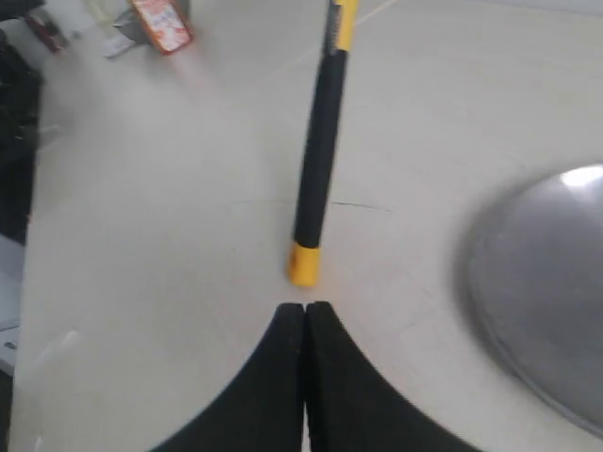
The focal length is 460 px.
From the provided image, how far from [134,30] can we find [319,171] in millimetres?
1070

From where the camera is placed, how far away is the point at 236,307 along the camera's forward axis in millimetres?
391

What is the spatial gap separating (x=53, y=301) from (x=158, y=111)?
40.3 centimetres

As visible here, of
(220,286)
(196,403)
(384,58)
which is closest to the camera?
(196,403)

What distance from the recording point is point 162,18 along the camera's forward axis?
1017mm

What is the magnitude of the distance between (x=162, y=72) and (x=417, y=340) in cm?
83.3

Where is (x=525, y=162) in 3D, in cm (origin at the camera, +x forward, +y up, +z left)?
(38.7, 3.9, -18.6)

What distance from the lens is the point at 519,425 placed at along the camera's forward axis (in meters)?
0.248

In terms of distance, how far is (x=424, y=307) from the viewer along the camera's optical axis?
32.2cm

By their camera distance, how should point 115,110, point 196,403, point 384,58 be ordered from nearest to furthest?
point 196,403, point 384,58, point 115,110

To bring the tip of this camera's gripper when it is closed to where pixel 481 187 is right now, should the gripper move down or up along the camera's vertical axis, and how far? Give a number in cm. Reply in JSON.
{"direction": "up", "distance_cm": 5.1}

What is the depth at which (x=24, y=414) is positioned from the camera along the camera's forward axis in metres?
0.395

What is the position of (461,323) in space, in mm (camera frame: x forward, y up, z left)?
(302, -74, -104)

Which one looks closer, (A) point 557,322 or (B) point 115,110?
(A) point 557,322

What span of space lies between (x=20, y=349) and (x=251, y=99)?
0.430 metres

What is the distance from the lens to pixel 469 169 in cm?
40.6

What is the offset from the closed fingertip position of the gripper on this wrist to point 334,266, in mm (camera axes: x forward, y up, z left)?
(261, -14, -26)

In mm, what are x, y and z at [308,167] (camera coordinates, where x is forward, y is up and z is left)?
(326, 30, -6)

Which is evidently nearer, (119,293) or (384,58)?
(119,293)

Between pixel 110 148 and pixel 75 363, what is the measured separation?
0.440 meters

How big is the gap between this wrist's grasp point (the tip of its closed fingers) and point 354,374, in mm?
38

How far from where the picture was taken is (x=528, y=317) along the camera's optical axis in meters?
0.281

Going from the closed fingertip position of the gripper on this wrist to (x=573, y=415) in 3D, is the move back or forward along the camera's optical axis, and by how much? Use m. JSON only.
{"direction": "forward", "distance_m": 0.117}

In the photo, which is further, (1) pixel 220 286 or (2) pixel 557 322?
(1) pixel 220 286

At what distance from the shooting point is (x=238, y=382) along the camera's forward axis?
0.080 meters

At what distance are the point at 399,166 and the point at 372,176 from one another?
0.087 feet

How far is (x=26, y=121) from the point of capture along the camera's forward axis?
3.624 ft
